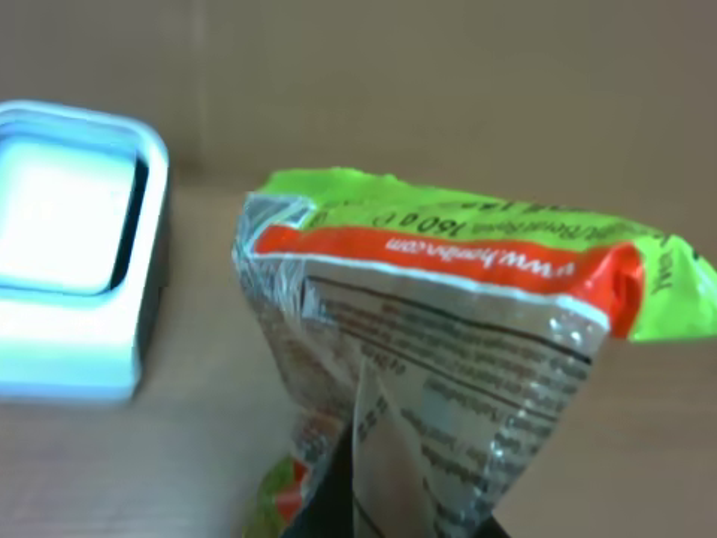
### Depth comparison between point <359, 168> and the white scanner seen at <48, 256>: which is farther?
(A) point <359, 168>
(B) the white scanner seen at <48, 256>
(A) point <359, 168>

### How far from the camera would you say point <127, 166> is?
(A) 16.2 inches
(B) 42.3 inches
(C) 10.0 inches
(D) 26.2 inches
(C) 10.0 inches

### how far is point <171, 241> from the white scanner seen at <48, 256> in real life
(A) 7.2 inches
(B) 4.0 inches
(B) 4.0 inches

### what is distance of point <202, 440> to the camera
(A) 20.5 inches
(B) 10.7 inches
(B) 10.7 inches

### Say the depth of point <605, 359>.
(A) 29.5 inches
(B) 14.3 inches
(C) 7.0 inches
(B) 14.3 inches

### In the actual world, point <605, 359> is how far from point <127, 166>?
(A) 6.9 inches
(B) 13.8 inches
(B) 13.8 inches

### Tell me how far into the scene point <262, 354> sits, measured from the camera.
(A) 6.1 inches
(B) 12.0 inches
(B) 12.0 inches

### Distance, point <353, 117> to point <202, 440>?
(A) 34.7 inches
(B) 69.4 inches
(C) 8.7 inches
(D) 17.4 inches
(C) 8.7 inches

